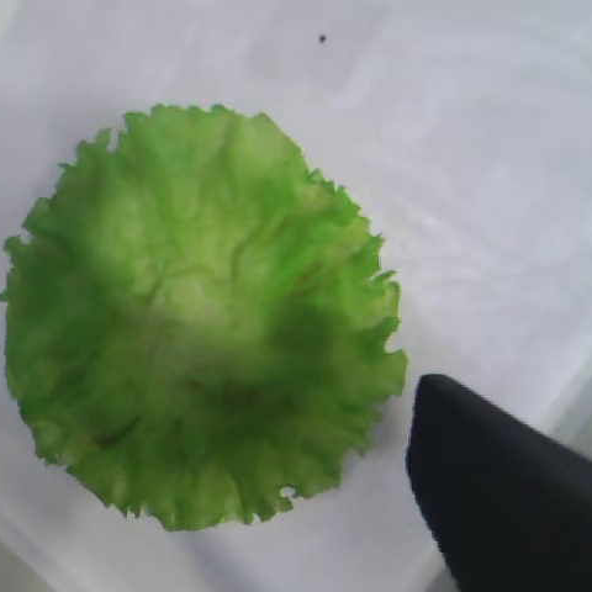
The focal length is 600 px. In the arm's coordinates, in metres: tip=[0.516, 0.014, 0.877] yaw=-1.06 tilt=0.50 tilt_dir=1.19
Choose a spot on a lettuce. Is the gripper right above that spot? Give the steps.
Lettuce: pixel (201, 311)
Where the gripper would land: (256, 371)
Error right in the image ≈ -0.016 m
Error up in the image ≈ 0.016 m
Image right, in the arm's axes = (cos(yaw), sin(yaw)) = (cos(-1.06), sin(-1.06)) = (0.489, -0.872)
Image up, in the arm's axes = (-sin(yaw), cos(yaw)) = (0.872, 0.489)
Move = error right × image right + error up × image up = -0.016 × (0.489, -0.872) + 0.016 × (0.872, 0.489) = (0.006, 0.022) m
Goal = tip + move = (0.516, 0.014) + (0.006, 0.022) = (0.522, 0.036) m
Length of the move = √(0.006² + 0.022²) = 0.023 m
Lined up (within 0.02 m)? 0.023 ≥ 0.02, so no
